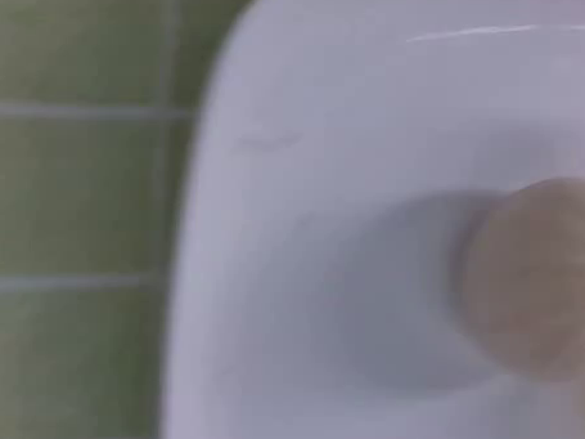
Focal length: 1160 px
Operator: What's the distance from my viewpoint to the speckled bun at (x=558, y=278), in centimeters? A rough figure will do. Just the number.
Robot: 29
Operator: Compute the depth of point (x=367, y=143) in camera coordinates. Answer in centimeters. A rough figure will do. Just the number.
Robot: 30
Operator: Which of point (x=0, y=389) and point (x=436, y=245) is at the front, depth-wise?
Robot: point (x=0, y=389)
